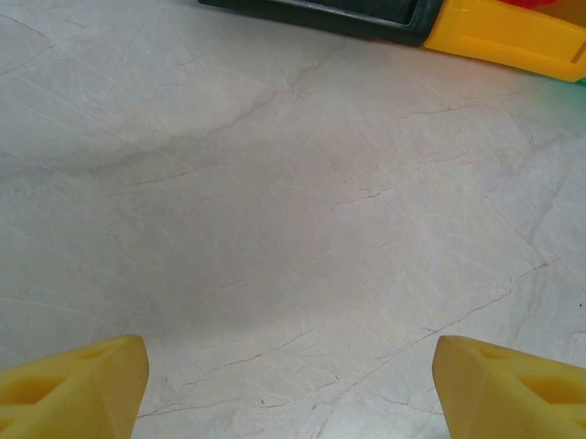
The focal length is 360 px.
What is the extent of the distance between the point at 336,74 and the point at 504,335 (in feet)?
0.587

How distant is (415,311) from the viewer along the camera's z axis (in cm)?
19.1

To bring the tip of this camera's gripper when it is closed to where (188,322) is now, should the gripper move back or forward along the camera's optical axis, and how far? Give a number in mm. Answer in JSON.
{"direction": "forward", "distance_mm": 63}

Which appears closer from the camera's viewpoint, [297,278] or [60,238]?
[60,238]

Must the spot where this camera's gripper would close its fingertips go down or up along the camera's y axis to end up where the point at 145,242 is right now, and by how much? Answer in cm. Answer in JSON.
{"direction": "up", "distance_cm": 2.5}

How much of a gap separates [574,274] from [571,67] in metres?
0.131

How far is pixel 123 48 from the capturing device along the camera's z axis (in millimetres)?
172

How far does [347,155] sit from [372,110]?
35 millimetres

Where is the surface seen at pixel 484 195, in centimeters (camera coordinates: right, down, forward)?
(12.3, -1.6, 22.2)

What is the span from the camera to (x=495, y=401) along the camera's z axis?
67mm

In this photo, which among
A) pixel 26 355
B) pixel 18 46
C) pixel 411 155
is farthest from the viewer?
pixel 411 155

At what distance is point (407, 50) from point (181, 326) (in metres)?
0.210

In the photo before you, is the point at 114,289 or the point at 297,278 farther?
the point at 297,278

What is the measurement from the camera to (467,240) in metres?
0.211

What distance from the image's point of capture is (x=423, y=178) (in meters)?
0.211

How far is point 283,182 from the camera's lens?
0.601 feet

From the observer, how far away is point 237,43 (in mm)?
192

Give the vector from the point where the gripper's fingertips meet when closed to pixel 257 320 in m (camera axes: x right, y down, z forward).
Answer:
(-0.015, 0.011, 0.072)

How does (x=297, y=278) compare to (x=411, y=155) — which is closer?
(x=297, y=278)

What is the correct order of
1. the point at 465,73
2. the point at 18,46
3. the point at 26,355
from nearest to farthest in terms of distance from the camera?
1. the point at 26,355
2. the point at 18,46
3. the point at 465,73

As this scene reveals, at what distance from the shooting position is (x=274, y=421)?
0.158m

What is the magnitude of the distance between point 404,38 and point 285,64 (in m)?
0.065

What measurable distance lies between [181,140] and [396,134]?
12.2 centimetres

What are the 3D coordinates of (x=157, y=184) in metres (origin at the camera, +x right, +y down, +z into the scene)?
(-0.060, -0.017, 0.164)

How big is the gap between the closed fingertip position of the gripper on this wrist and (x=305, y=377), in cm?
8.3

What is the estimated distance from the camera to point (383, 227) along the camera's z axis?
19.5 centimetres

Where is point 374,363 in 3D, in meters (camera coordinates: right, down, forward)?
(0.043, 0.071, 0.178)
